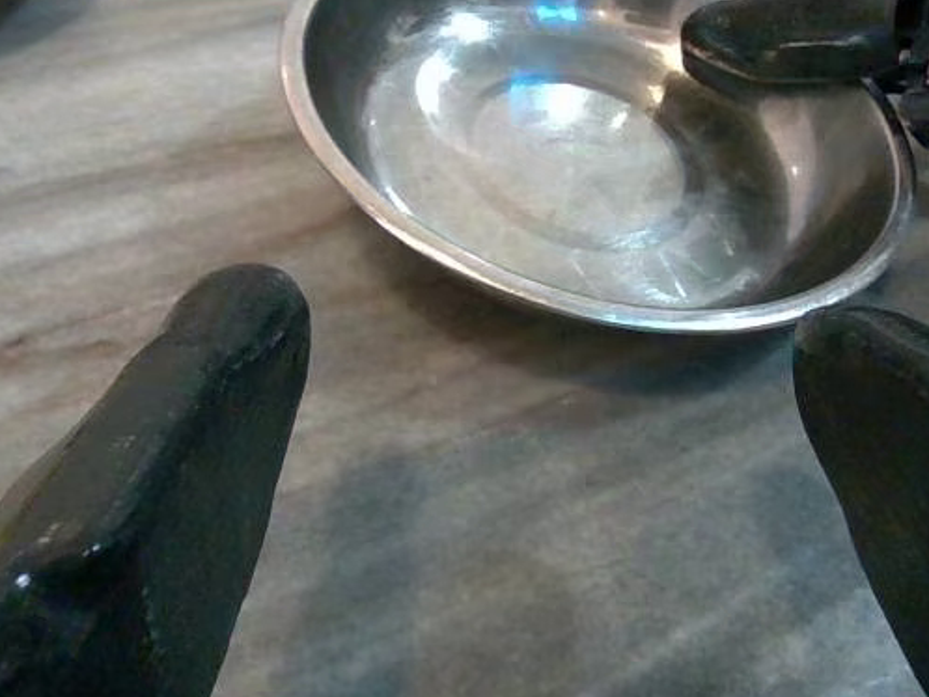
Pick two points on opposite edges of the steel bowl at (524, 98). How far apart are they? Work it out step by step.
Real span: about 15.4 cm
Opposite edges: (287, 20), (903, 225)
Apparent span = sqrt((903 - 287)^2 + (225 - 20)^2) = 649 px
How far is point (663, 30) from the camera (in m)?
0.25
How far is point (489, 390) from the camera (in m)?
0.15
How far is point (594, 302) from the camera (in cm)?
14.0
